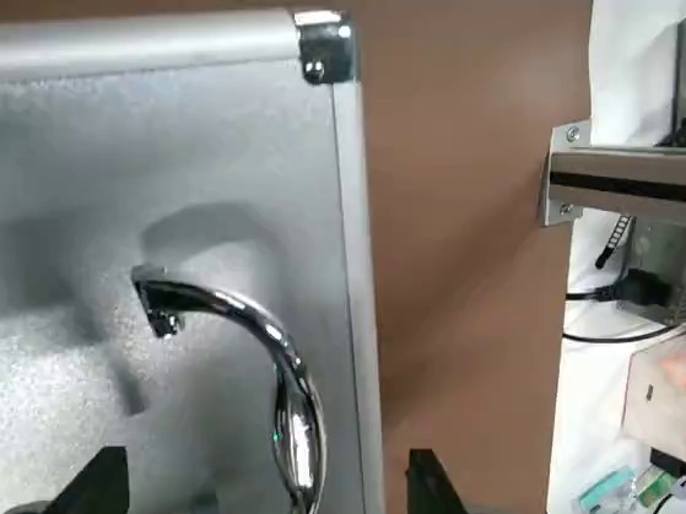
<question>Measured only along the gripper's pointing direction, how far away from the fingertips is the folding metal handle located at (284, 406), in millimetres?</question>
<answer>6</answer>
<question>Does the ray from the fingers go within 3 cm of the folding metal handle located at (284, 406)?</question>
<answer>Yes</answer>
